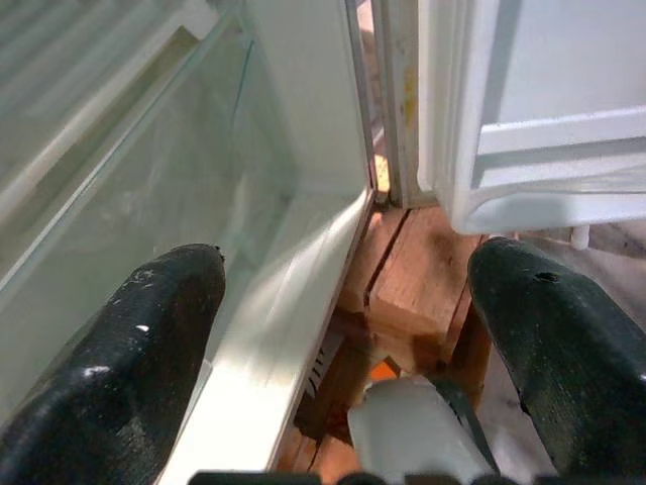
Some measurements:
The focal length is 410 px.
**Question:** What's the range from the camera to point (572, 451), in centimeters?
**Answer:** 6.8 centimeters

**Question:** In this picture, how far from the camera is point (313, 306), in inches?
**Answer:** 15.6 inches

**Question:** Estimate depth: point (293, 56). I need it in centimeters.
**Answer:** 34.6 centimeters

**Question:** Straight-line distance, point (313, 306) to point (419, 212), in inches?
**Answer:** 7.2 inches

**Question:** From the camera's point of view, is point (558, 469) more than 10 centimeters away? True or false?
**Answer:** false

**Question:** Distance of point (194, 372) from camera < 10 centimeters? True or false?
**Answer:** true

